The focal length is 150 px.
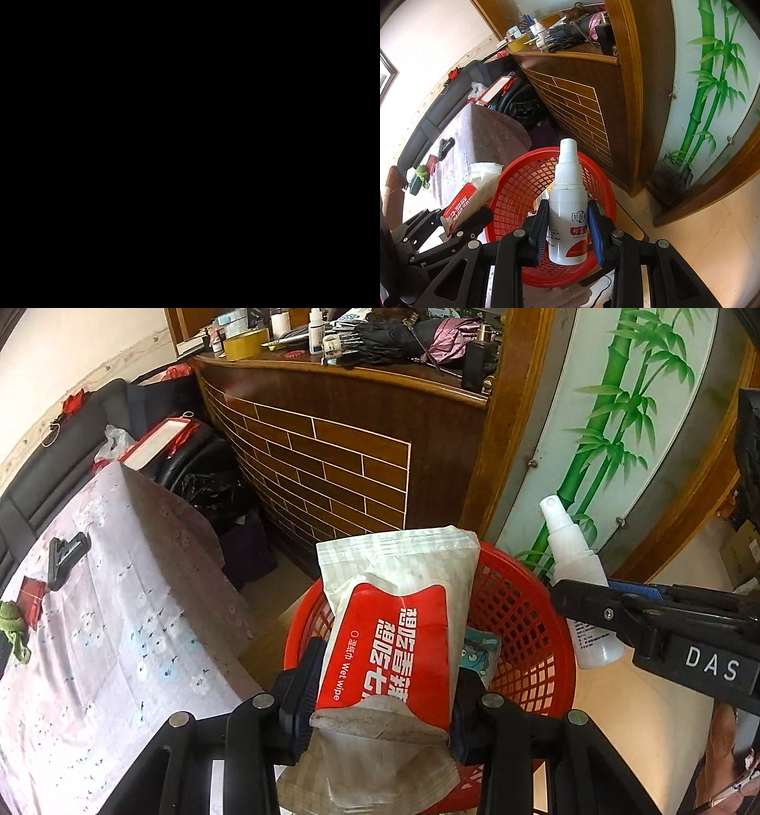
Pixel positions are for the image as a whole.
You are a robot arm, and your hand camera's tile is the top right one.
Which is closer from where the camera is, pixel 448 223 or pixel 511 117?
pixel 448 223

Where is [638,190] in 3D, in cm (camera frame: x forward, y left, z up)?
(80.5, -39.2, -20.7)

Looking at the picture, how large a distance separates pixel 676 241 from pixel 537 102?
1.268 metres

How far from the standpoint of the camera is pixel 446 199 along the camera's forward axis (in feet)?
1.114

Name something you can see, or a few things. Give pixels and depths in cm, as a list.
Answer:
- small white spray bottle [567, 206]: 9.6 cm

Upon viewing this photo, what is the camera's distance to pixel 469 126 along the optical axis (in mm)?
485

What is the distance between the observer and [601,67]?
283mm

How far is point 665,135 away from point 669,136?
0.078 feet

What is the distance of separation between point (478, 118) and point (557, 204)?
25.37 inches

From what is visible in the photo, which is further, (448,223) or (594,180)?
(594,180)

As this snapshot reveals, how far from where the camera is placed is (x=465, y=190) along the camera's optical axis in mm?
135

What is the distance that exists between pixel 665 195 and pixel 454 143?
102.2cm

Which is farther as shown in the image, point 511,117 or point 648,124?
point 511,117

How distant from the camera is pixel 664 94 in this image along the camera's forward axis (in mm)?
293

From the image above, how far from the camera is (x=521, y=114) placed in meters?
0.970

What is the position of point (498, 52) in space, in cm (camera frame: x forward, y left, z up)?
(108.9, 66.2, 97.3)

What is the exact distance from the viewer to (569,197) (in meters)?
0.098

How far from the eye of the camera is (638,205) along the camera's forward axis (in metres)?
0.829
